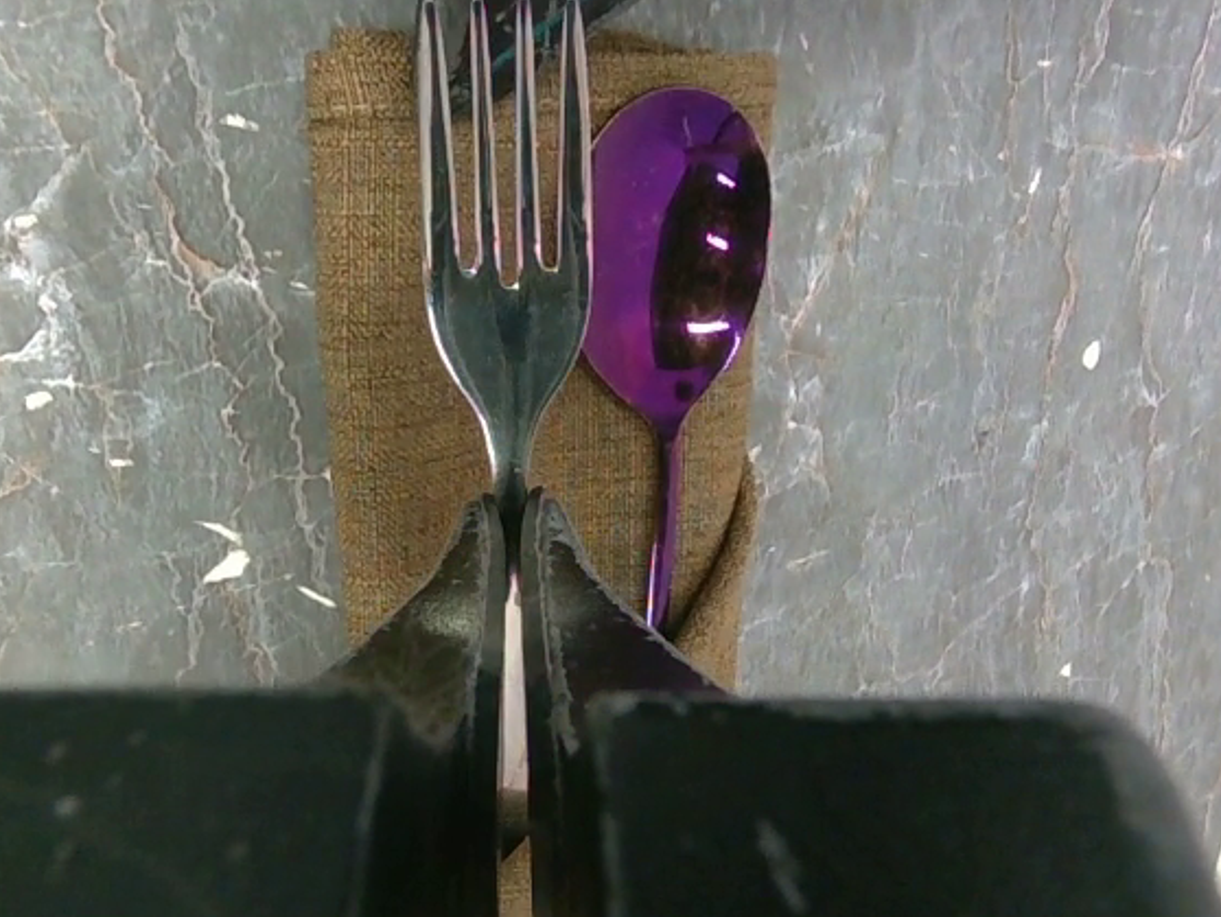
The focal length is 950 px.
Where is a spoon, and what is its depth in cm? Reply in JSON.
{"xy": [677, 165], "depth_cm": 15.3}
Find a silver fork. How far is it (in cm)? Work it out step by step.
Position in the image: (508, 324)
Opposite edges: (425, 277), (589, 270)
Size in the image = √((589 − 425)² + (277 − 270)²) = 164 px
True size ≈ 2.2 cm
Distance from the camera = focal length × true size / size in the image = 950 × 2.2 / 164 = 12.7 cm
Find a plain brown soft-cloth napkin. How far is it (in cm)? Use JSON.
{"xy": [405, 430], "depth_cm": 15.2}
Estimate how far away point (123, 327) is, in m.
0.150
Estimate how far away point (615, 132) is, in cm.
15.1
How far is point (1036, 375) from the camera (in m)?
0.244
